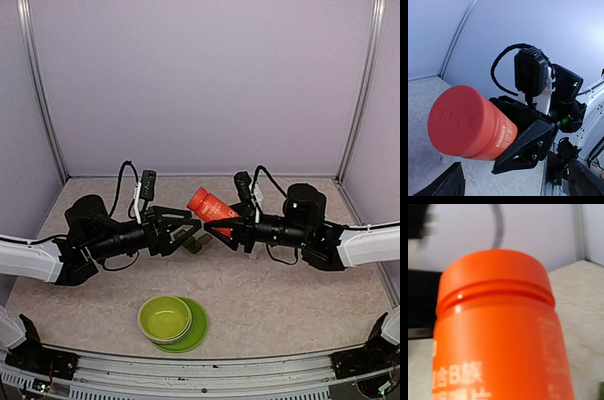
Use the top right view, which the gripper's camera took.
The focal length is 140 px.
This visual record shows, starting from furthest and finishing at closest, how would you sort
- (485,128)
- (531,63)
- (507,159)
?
(531,63) → (507,159) → (485,128)

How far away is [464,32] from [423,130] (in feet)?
1.924

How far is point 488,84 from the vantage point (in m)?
0.769

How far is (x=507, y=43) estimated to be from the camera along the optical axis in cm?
69.0

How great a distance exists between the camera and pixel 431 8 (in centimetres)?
48.9

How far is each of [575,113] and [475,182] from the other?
0.996 ft

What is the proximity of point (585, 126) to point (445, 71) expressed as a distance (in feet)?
2.649

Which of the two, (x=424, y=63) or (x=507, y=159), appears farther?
(x=424, y=63)

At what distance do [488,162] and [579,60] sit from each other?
0.584 m

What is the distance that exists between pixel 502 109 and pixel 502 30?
606mm

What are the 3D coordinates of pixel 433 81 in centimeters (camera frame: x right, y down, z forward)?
(-37.8, -8.3, 68.7)

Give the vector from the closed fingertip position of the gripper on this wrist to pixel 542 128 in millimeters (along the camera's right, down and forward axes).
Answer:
(33, -17, 59)

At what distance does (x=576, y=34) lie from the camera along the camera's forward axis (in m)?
0.581

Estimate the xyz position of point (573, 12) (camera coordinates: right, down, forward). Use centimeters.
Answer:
(32.2, -41.5, 55.6)

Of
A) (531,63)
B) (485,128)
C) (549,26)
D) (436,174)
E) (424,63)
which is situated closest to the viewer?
(485,128)

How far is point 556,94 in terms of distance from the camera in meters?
0.246

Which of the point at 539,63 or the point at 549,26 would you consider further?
the point at 549,26

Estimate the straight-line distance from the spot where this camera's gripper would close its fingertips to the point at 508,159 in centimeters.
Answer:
3.5

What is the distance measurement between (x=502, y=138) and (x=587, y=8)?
742 mm

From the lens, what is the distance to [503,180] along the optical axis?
15.14 inches

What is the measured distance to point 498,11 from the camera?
664 mm

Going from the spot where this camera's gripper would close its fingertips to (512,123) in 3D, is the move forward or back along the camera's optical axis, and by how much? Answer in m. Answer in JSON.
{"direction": "forward", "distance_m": 0.049}

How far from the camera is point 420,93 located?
1.789ft

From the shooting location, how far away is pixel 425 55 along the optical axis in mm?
633

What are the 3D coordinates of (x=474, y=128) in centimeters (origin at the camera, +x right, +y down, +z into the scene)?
(-1.8, 1.7, 8.0)

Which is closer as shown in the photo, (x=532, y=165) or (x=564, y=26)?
(x=532, y=165)

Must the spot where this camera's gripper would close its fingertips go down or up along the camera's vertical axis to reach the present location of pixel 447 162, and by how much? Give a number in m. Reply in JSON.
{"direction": "down", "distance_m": 0.124}
